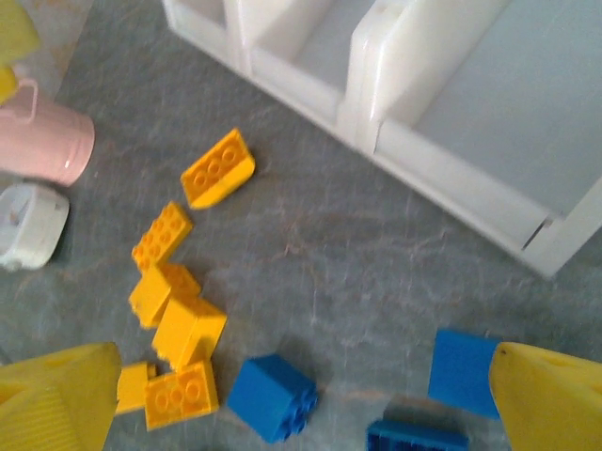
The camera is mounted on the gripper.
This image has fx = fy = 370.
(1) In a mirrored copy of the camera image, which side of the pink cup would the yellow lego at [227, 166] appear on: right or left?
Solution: left
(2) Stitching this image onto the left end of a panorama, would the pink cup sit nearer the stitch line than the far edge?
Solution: no
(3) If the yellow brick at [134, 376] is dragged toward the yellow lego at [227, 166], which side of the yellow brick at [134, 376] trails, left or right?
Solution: left
